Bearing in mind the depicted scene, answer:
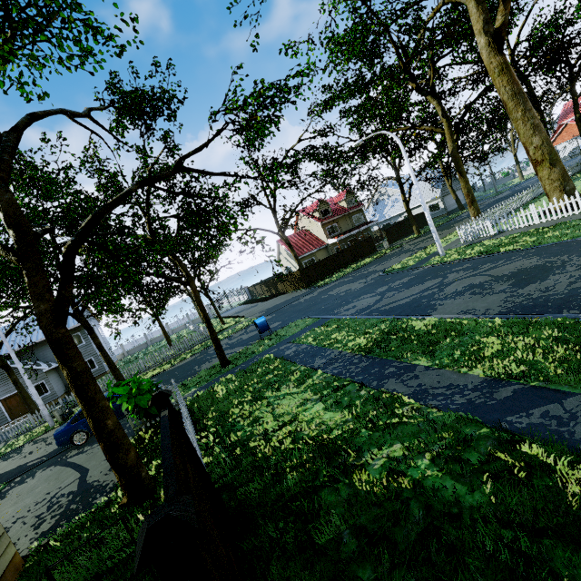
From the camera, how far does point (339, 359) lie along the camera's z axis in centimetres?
956

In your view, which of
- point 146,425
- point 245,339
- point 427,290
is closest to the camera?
point 146,425

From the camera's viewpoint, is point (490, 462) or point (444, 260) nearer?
point (490, 462)

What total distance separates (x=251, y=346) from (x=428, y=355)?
11097 millimetres

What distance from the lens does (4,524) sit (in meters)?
8.38

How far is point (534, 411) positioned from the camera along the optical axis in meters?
4.52

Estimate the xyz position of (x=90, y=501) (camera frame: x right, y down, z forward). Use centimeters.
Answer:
(-510, 538, 741)

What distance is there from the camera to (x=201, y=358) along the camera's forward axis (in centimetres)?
2016

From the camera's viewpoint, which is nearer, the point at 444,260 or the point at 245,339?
the point at 444,260

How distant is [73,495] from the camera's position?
26.9 feet

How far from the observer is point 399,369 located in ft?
24.3

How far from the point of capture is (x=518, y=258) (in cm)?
1202

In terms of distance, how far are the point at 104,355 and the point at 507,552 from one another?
24272 millimetres

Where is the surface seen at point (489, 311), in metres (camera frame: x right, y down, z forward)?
(5.93, 0.63, 8.64)

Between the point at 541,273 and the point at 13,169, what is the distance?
2064 cm

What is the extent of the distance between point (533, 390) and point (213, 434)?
7.36 meters

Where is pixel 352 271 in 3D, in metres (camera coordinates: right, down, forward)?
(6.32, -1.89, 29.52)

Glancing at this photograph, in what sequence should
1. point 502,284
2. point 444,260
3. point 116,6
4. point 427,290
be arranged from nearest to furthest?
1. point 116,6
2. point 502,284
3. point 427,290
4. point 444,260

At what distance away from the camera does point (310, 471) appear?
5.18 metres

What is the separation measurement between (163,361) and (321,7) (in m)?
34.5

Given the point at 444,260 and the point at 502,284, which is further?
the point at 444,260

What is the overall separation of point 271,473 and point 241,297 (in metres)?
51.6

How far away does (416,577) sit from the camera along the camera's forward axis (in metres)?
3.06
